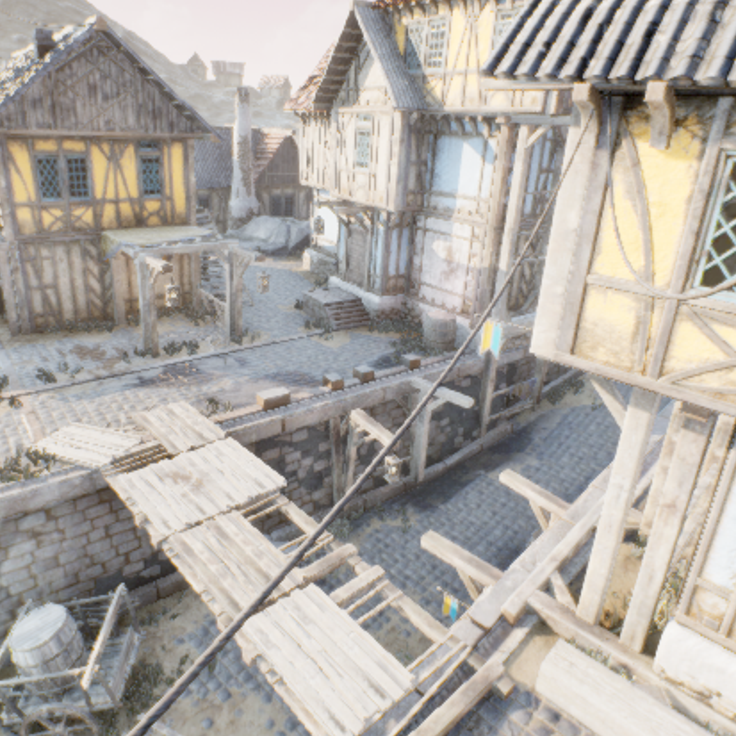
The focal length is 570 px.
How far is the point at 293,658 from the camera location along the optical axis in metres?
7.27

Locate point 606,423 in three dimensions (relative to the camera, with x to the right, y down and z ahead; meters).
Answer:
(7.72, 1.73, 19.47)

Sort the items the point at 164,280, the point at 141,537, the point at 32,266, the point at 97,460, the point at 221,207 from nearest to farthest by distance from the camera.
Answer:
1. the point at 97,460
2. the point at 141,537
3. the point at 32,266
4. the point at 164,280
5. the point at 221,207

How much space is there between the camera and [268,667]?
282 inches

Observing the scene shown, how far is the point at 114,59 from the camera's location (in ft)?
50.9

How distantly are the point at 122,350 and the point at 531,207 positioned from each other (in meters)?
13.2

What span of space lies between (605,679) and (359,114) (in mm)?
18402

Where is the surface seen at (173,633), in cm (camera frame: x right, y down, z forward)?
(-399, 536, 1160)

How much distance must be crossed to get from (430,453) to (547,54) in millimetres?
12810

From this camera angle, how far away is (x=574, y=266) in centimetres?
642

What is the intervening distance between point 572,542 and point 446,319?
876 cm

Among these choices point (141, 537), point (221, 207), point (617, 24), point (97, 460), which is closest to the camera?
point (617, 24)

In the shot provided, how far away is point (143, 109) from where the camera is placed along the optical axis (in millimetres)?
16519

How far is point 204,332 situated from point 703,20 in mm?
15648

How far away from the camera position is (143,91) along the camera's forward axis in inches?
643

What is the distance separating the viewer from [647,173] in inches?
226

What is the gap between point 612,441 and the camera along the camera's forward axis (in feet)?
61.3

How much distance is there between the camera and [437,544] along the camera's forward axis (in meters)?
9.65

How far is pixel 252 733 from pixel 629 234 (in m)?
9.77

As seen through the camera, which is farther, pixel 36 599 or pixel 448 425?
pixel 448 425

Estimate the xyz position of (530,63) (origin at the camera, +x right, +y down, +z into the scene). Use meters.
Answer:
(1.62, -3.09, 5.75)

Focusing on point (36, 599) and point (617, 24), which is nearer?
point (617, 24)

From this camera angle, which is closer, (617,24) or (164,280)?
(617,24)
